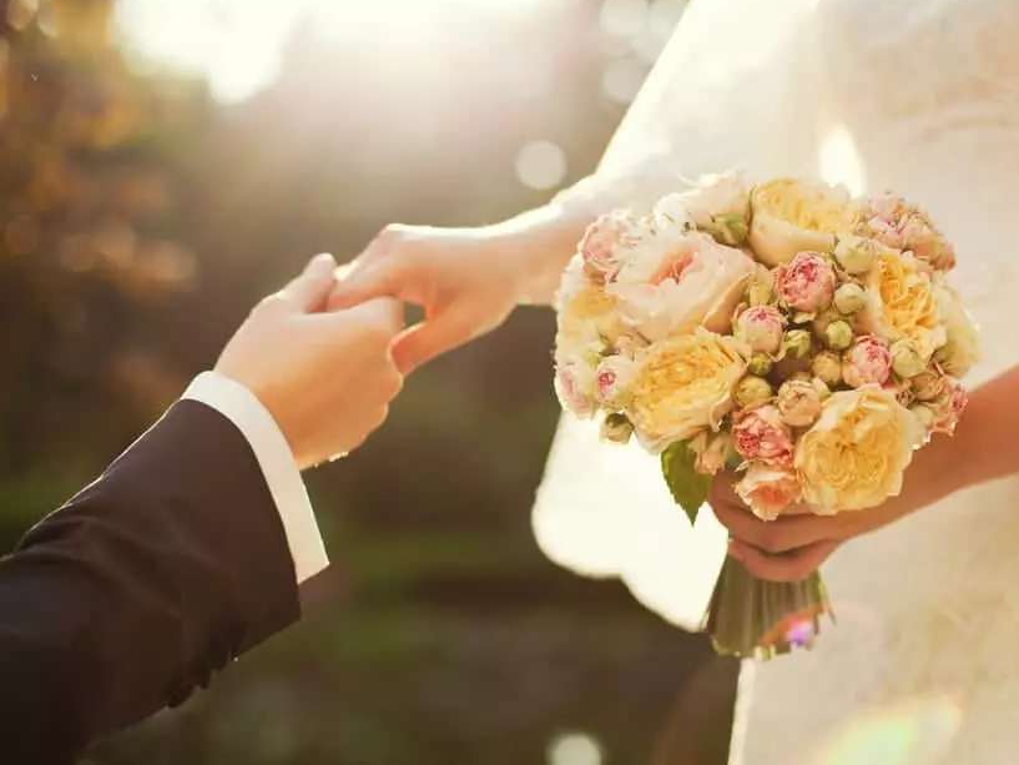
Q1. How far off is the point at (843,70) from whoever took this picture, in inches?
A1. I'd estimate 46.7 in.

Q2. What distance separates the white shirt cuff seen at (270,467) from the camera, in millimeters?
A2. About 948 mm.

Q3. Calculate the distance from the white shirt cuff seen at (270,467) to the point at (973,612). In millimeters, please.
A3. It's about 399 mm.

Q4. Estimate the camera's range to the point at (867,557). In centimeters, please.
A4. Around 113.5 cm.

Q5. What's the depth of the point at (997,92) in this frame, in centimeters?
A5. It's about 111.2 cm away.

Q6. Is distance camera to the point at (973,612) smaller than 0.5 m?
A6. no

